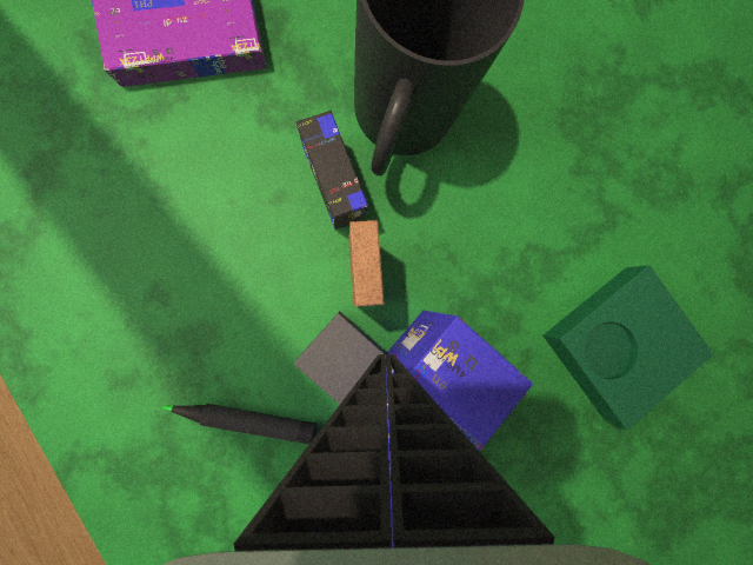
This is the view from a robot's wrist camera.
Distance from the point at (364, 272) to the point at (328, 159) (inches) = 3.2
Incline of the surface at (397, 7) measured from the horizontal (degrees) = 89
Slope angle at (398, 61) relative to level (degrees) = 90
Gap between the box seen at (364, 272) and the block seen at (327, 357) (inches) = 0.4
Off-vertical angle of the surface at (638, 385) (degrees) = 90
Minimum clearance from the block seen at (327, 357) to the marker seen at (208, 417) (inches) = 1.1
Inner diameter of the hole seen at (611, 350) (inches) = 1.6
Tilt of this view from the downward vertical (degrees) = 6
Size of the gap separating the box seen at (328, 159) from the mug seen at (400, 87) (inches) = 0.4
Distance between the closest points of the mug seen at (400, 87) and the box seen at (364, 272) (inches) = 1.2
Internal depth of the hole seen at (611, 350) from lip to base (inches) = 0.2
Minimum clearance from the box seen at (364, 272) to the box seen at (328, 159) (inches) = 0.4
